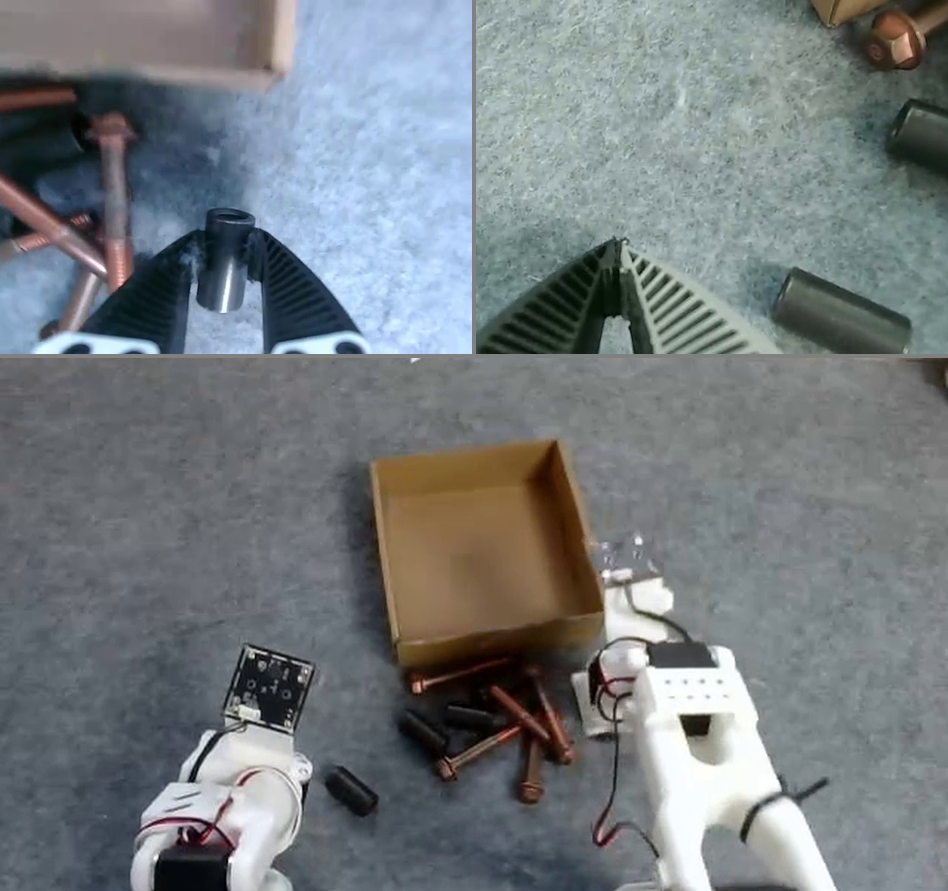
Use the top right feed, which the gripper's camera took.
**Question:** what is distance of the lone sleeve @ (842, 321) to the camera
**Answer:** 13.2 cm

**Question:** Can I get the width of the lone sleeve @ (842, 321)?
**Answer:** 1.7 cm

